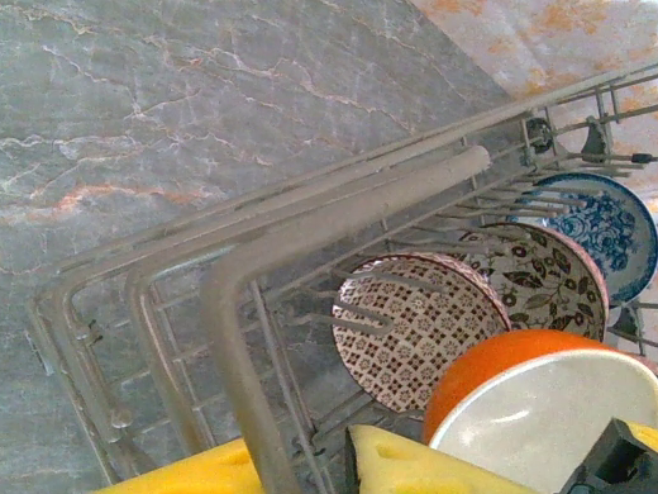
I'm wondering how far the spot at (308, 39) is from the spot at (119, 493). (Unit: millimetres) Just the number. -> 364
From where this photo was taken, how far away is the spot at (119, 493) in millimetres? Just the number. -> 65
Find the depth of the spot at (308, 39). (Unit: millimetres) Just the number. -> 376
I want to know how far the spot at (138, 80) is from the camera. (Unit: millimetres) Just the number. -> 299
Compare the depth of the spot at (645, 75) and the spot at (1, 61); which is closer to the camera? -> spot at (1, 61)
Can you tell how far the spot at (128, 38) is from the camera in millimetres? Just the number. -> 297
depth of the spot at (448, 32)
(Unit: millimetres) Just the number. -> 470
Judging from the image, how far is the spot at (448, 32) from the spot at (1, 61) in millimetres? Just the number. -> 367
